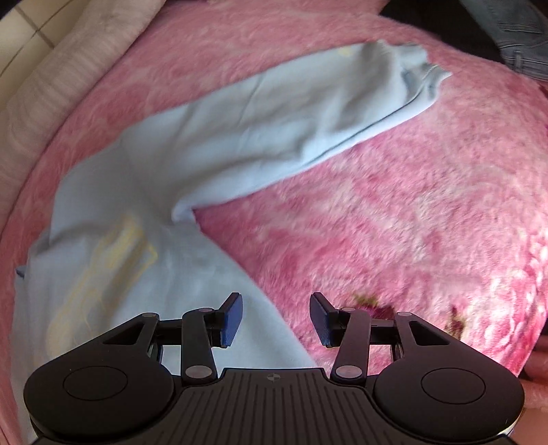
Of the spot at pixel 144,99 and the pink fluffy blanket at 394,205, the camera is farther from the spot at pixel 144,99.
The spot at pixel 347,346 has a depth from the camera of 7.0 centimetres.
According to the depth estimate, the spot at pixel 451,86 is 25.9 centimetres from the camera.
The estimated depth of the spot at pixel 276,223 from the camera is 23.3 centimetres.
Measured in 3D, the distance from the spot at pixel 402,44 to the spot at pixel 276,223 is 37.4 centimetres.
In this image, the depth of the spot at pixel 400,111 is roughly 24.8 centimetres.
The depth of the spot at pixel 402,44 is 29.1 centimetres.
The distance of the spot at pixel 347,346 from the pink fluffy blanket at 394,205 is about 18.9 centimetres.
